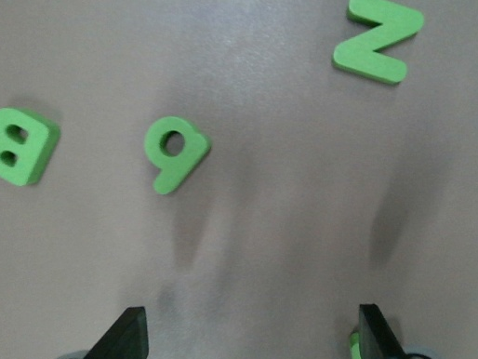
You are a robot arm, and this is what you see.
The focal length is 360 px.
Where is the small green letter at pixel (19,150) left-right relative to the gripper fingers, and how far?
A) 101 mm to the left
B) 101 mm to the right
A
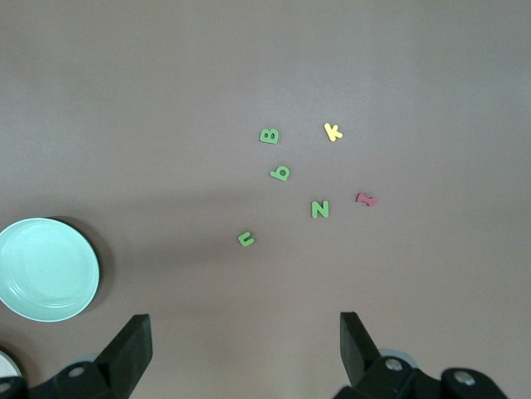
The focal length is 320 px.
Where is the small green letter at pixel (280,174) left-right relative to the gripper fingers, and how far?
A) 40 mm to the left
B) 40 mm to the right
B
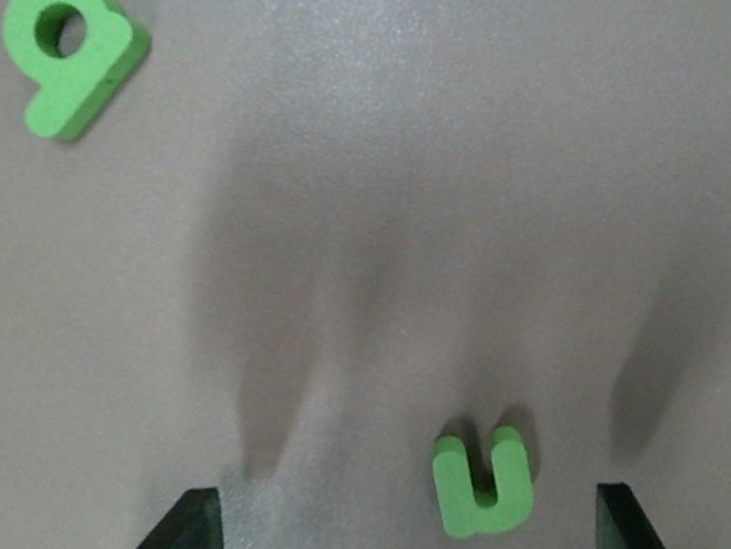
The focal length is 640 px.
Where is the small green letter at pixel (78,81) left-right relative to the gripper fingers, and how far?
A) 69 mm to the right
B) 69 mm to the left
B
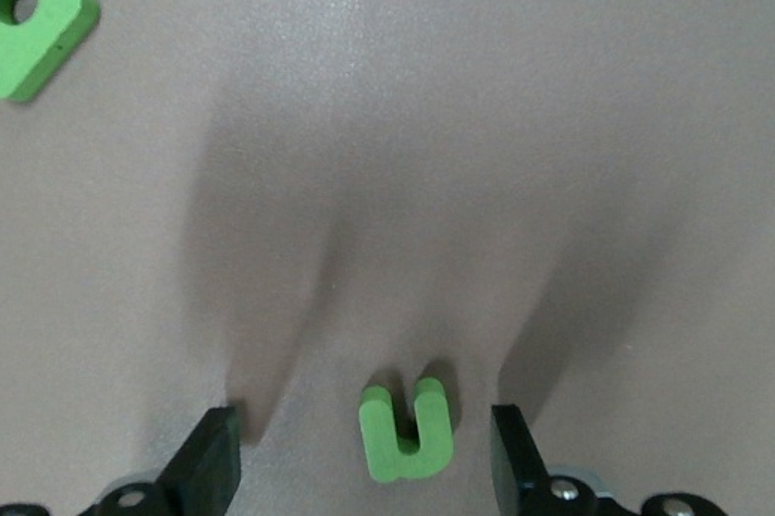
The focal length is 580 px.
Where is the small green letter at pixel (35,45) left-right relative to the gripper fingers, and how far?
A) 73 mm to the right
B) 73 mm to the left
B
